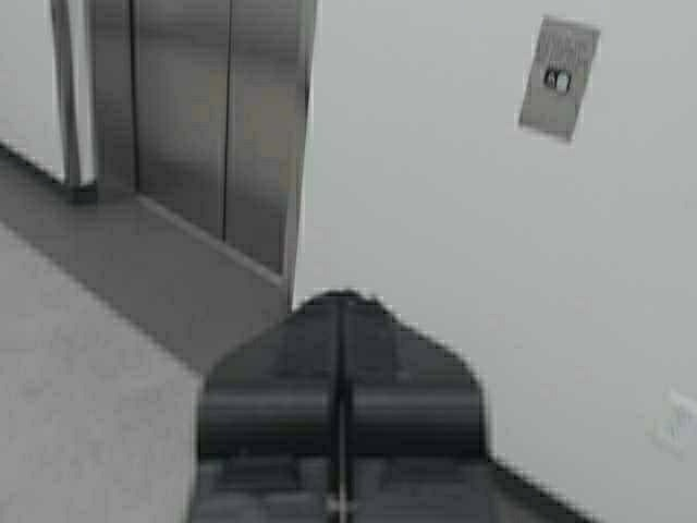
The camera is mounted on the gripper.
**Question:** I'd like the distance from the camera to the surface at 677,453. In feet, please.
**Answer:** 4.4 ft

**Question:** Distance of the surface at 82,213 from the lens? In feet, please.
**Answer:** 8.7 ft

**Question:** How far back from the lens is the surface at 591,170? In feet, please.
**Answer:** 4.3 ft

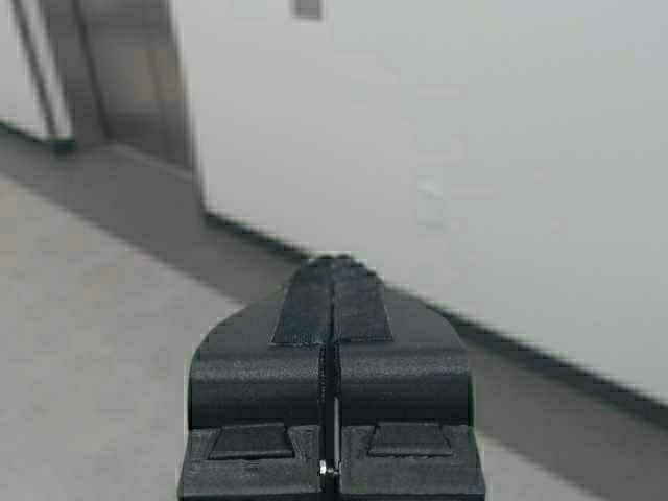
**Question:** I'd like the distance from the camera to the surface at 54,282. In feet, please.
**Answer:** 7.1 ft

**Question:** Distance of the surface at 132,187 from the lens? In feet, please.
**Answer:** 9.4 ft

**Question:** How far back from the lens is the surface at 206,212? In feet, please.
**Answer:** 8.2 ft

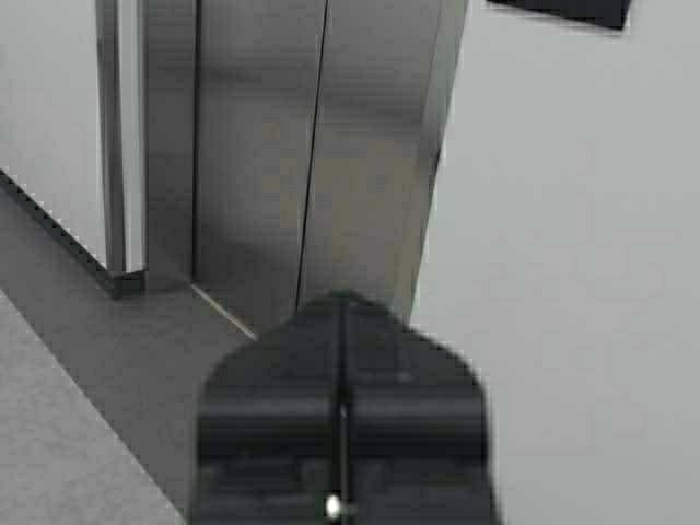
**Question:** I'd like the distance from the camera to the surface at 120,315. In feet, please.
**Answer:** 7.1 ft

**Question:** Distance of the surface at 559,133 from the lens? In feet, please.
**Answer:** 3.1 ft

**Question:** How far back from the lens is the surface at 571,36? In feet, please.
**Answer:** 2.9 ft

